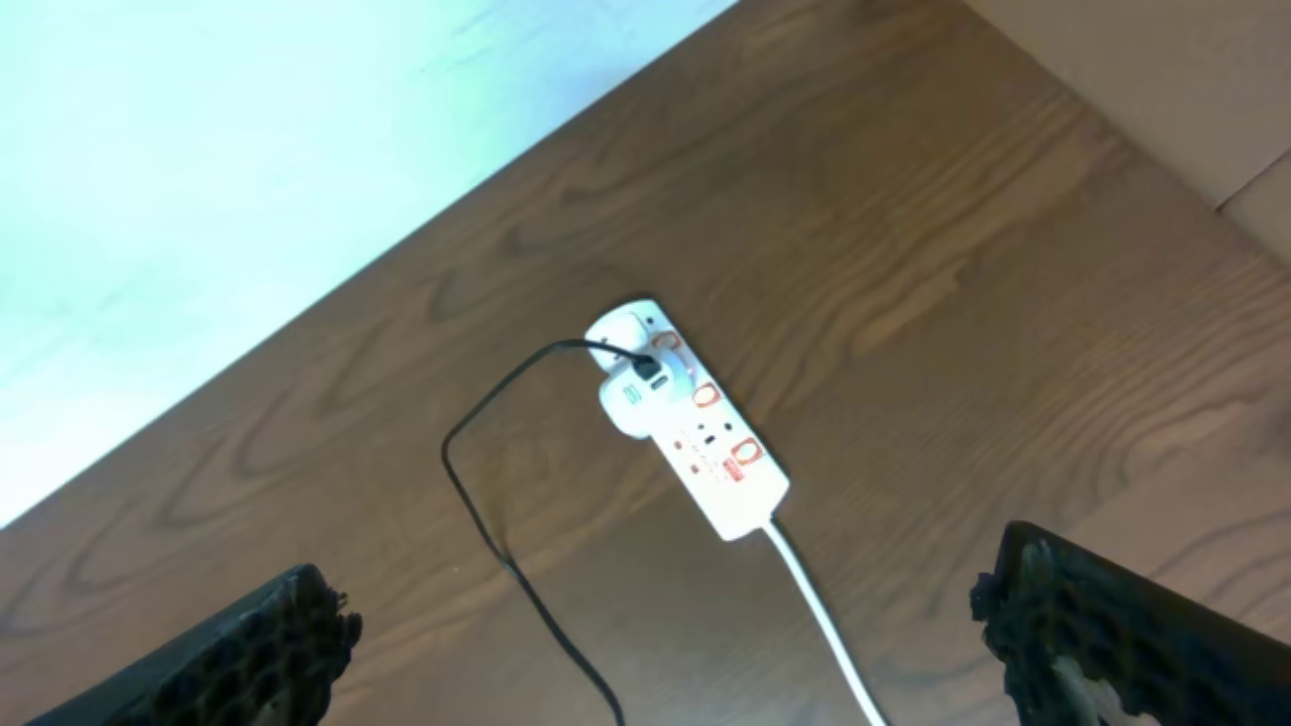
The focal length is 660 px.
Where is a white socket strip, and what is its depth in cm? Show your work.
Pixel: (711, 444)
Opposite edges: (655, 440), (723, 393)
Span in pixels = √((723 - 655)² + (440 - 393)²) = 83 px
Actual span ≈ 6.4 cm
Depth = focal length · actual span / span in pixels = 660 · 6.4 / 83 = 50.9 cm
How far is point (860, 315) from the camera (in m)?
0.528
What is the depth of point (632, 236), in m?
0.594
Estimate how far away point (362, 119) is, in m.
0.521
